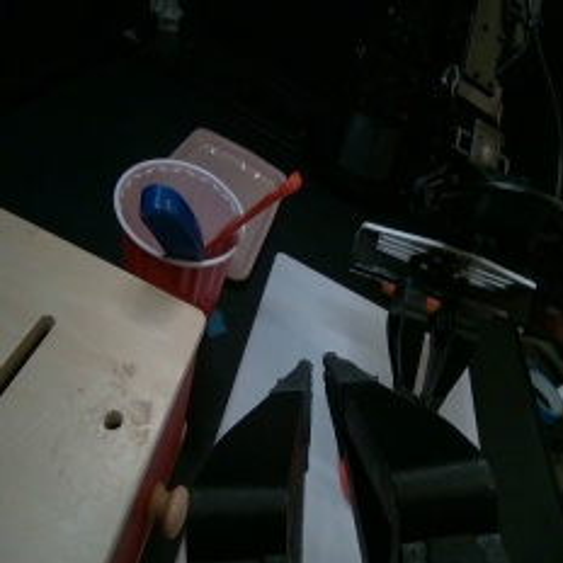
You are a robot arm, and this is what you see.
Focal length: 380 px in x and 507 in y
As a shutter curtain closes across the frame starting from the right, which is hidden last, the blue knife @ x=173, y=217 or the red knife @ x=268, y=202? Answer in JSON.
Answer:
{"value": "the blue knife"}
Imagine wiping the image blank with a sideways stroke beginning at the left border. Does the blue knife @ x=173, y=217 vanish ahead of the centre point? Answer in JSON.
Answer:
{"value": "yes"}
